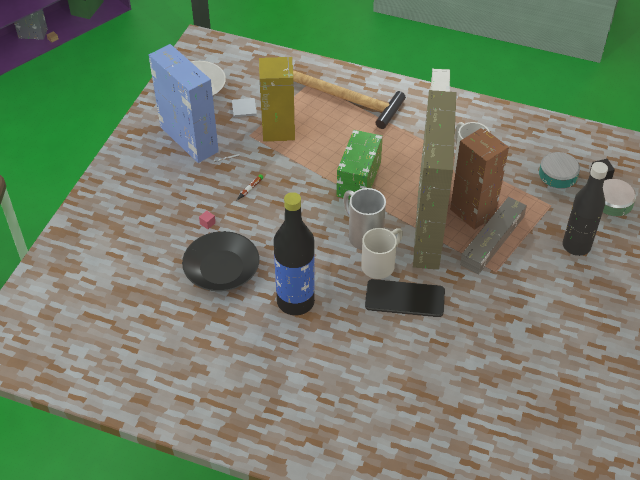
**Question:** Estimate, in the real 3D scene, the distance from the spot at column 208, row 137 to the spot at column 621, row 212. (Unit: m) Reply in plain English.
**Answer:** I'd say 0.90 m.

**Question:** From the viewpoint of this shot, is the bottle located at column 586, row 213 under 1 m away? True or false?
**Answer:** False

**Question:** Who's closer to the camera, the box located at column 478, row 177 or the hammer located at column 355, row 97? Reply in plain English.
**Answer:** The box, by the look of it.

**Question:** Guess how far the mug located at column 364, row 213 is from the lens. (Unit: m) Reply in plain English.
**Answer:** Around 2.06 m.

**Question:** What depth does the camera see the spot at column 254, row 164 at? (Unit: m) Reply in plain English.
**Answer:** It's about 2.30 m away.

**Question:** Say the depth of the spot at column 440, row 207. (Unit: m) Reply in plain English.
**Answer:** I'd estimate 1.96 m.

**Question:** At what distance from the camera does the spot at column 434, row 117 appear? (Unit: m) Reply in plain English.
**Answer:** Close to 1.97 m.

